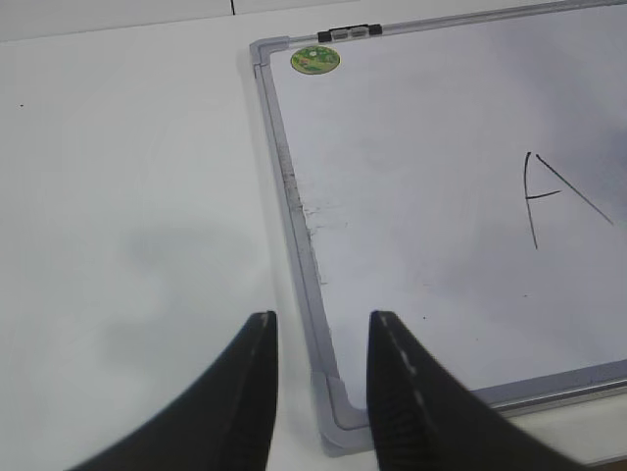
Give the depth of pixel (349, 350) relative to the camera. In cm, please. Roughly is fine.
32 cm.
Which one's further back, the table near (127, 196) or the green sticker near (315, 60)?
The green sticker.
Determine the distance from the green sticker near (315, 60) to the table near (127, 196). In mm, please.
252 mm.
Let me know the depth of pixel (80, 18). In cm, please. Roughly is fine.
60 cm.
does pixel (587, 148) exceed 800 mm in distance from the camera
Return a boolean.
False
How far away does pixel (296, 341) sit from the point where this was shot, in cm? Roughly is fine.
33 cm.
